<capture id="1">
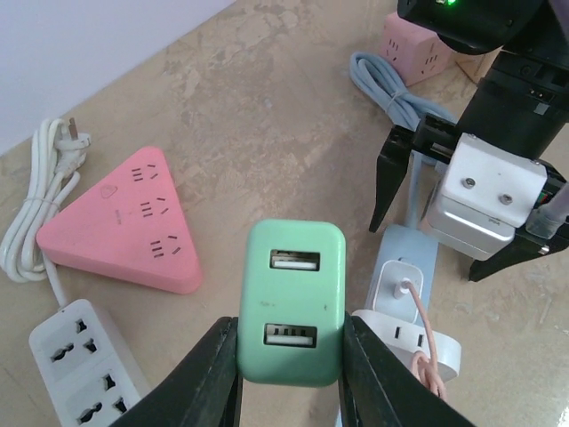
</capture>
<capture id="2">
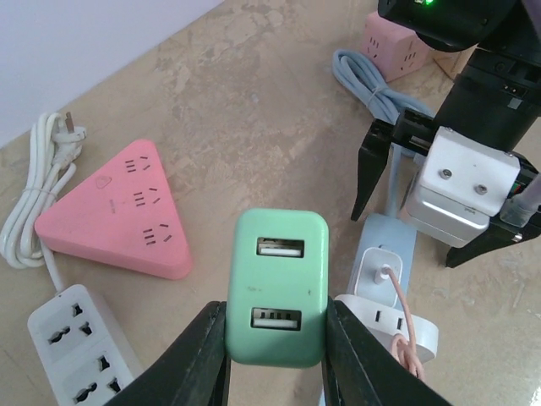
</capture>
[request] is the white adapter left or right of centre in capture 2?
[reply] left
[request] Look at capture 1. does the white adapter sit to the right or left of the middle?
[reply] left
